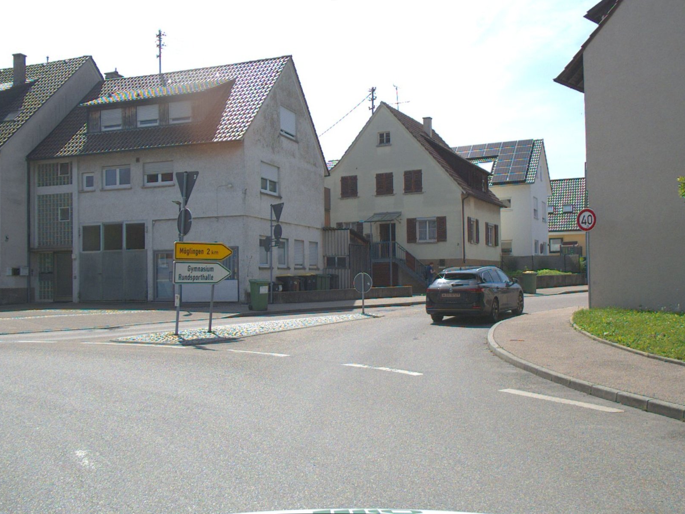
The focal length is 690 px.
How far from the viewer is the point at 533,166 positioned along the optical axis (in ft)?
162

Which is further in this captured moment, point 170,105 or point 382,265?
point 382,265

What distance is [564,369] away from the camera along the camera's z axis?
32.6 ft

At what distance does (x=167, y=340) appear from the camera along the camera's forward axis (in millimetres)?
14828

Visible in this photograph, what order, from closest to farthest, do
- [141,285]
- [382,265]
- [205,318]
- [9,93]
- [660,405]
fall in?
1. [660,405]
2. [205,318]
3. [141,285]
4. [9,93]
5. [382,265]

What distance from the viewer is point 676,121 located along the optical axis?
17.9 metres

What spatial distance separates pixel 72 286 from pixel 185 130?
9921mm

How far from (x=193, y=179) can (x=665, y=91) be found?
58.7 feet

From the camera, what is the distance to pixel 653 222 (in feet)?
60.0

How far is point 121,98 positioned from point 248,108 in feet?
22.5

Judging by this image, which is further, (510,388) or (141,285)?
(141,285)

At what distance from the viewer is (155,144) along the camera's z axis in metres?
28.7

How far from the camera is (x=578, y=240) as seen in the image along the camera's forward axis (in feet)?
193

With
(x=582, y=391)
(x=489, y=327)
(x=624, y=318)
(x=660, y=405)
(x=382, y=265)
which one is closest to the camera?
(x=660, y=405)

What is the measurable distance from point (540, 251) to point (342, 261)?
17775mm

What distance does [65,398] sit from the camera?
8008 millimetres

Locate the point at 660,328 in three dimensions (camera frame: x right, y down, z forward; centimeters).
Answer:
(596, 128, 1306)

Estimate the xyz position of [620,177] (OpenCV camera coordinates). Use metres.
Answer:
(7.56, -2.06, 18.90)

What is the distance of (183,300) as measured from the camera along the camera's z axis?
93.1ft

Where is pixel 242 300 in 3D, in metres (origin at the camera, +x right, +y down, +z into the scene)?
(-4.01, 1.65, 27.68)

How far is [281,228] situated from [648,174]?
13.5m

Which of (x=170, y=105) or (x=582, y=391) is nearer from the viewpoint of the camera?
(x=582, y=391)

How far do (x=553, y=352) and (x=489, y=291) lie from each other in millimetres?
6571
